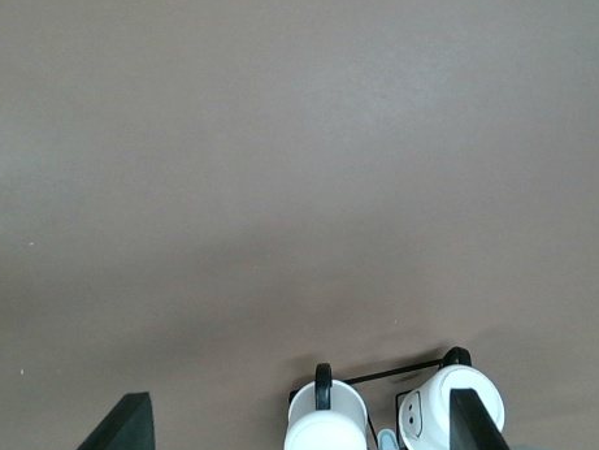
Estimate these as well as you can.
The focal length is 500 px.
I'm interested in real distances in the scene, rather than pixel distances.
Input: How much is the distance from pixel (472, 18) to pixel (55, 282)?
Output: 61.2 centimetres
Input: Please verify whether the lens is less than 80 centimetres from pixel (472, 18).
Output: yep
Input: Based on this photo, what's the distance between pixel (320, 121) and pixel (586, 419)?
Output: 52.2 centimetres
